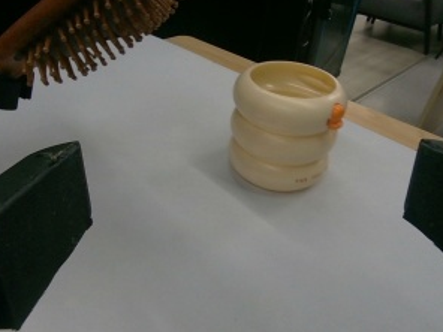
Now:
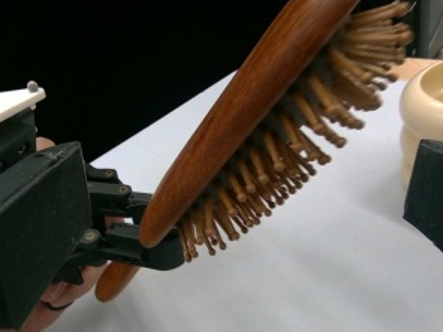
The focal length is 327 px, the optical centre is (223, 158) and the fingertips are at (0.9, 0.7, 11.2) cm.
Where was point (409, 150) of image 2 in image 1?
[237, 129]
